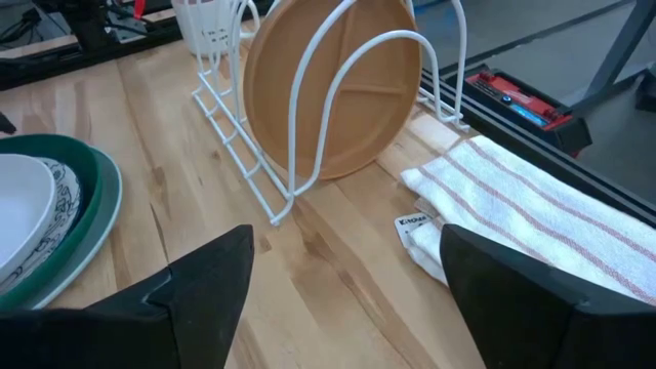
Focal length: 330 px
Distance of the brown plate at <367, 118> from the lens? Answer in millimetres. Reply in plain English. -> The depth of the brown plate at <367, 118> is 344 mm.
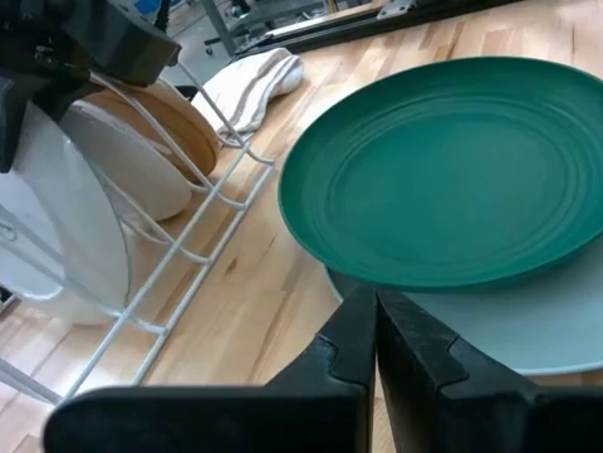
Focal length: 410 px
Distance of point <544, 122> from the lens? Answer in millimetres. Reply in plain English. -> The depth of point <544, 122> is 303 mm.
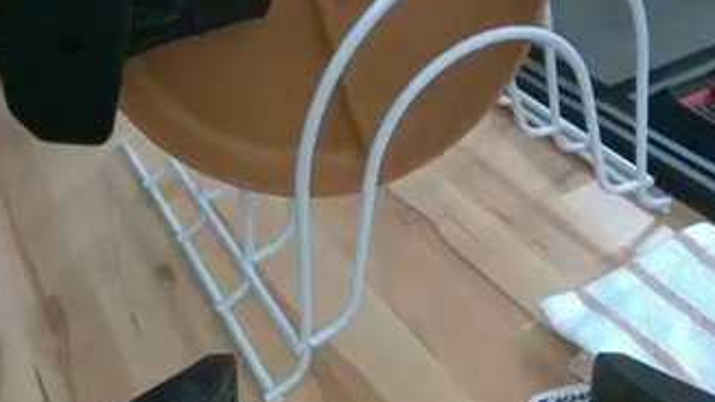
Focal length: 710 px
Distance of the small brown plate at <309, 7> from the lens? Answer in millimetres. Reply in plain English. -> The depth of the small brown plate at <309, 7> is 298 mm.
